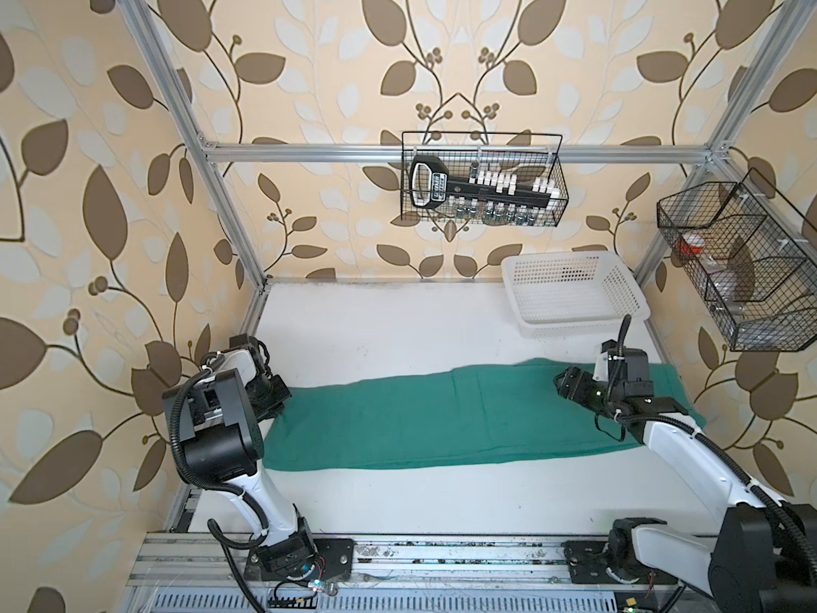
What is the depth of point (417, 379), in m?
1.00
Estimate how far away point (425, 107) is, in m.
0.87
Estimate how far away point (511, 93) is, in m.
0.85
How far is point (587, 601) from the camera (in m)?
0.72
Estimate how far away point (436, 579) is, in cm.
74.4
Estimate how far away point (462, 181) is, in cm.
85.6
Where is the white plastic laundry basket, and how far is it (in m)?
(583, 292), 1.198 m
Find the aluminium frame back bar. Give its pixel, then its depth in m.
(215, 153), 0.927 m
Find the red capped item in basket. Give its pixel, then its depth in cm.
(692, 240), 89.0 cm
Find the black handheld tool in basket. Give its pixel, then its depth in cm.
(431, 184), 86.2 cm
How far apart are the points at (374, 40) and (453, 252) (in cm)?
57.0
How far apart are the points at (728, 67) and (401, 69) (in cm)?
66.7
